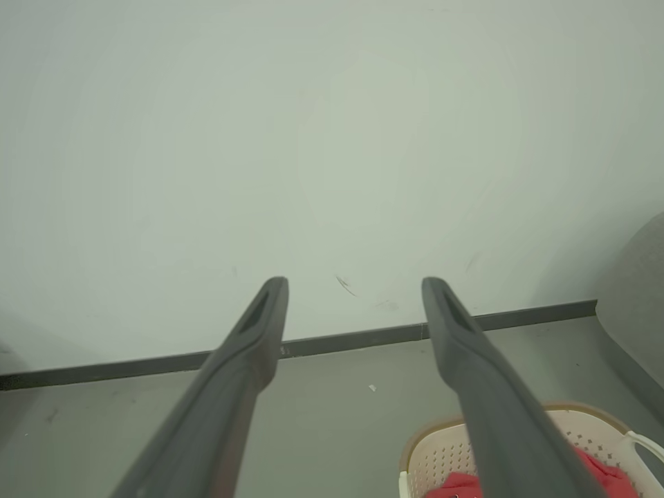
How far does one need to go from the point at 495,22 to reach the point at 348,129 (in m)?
0.254

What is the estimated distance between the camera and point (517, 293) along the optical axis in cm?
68.0

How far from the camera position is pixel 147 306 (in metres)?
0.663

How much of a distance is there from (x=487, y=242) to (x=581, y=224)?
0.185 meters

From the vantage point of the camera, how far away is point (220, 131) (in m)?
0.511

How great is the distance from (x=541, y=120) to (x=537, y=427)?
0.587m

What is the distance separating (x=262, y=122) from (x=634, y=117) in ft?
1.984

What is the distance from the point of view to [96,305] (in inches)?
25.96

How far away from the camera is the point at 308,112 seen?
1.636ft

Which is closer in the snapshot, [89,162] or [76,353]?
[89,162]

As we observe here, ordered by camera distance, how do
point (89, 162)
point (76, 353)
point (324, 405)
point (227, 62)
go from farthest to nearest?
point (76, 353)
point (324, 405)
point (89, 162)
point (227, 62)

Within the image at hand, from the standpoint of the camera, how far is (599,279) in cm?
66.7

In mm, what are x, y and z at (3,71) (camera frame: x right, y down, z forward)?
(-451, -243, 462)

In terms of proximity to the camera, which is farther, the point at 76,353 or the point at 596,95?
the point at 76,353

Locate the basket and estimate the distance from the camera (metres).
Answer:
(584,429), 0.393 metres

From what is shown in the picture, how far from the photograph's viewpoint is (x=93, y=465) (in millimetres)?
546

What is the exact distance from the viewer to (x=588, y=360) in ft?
2.011

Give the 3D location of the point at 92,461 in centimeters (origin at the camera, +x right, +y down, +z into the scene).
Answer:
(-38.0, 33.8, 55.2)
